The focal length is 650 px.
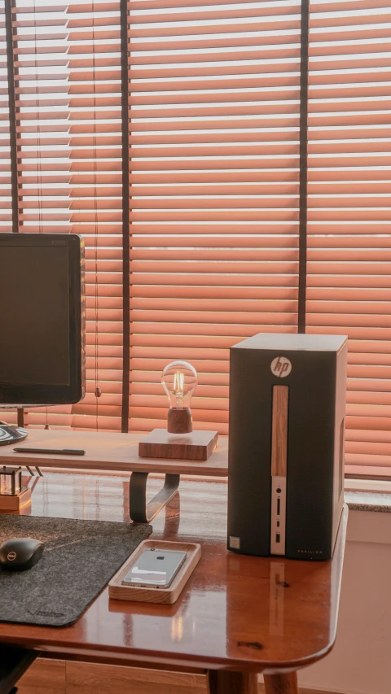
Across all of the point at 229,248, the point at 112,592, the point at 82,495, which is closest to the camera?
the point at 112,592

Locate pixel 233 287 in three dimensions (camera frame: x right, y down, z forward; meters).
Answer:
(0.11, -0.17, 1.92)

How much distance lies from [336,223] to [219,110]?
1.54ft

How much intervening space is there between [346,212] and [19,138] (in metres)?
1.03

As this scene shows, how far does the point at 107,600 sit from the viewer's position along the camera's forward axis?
103 cm

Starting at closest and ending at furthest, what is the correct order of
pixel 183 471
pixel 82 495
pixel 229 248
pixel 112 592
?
pixel 112 592 → pixel 183 471 → pixel 82 495 → pixel 229 248

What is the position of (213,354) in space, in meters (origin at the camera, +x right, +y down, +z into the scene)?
(0.05, 0.02, 1.93)

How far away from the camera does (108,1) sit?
196 centimetres

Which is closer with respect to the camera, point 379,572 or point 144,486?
point 144,486

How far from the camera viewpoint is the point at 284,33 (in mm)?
1880

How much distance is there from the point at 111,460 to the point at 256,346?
1.35 ft

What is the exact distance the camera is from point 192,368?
5.01 ft

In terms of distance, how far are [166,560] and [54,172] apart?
1.35m

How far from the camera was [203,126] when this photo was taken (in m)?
1.89

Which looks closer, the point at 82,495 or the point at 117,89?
the point at 82,495

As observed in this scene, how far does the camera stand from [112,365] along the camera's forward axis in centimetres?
200

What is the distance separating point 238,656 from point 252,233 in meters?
1.26

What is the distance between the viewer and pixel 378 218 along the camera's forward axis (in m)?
1.81

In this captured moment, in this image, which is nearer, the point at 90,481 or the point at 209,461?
the point at 209,461

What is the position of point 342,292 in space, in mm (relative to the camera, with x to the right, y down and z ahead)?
(417, -155, 1854)

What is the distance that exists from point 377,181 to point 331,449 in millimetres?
963

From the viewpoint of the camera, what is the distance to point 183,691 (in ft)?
6.00

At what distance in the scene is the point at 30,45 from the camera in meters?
2.01
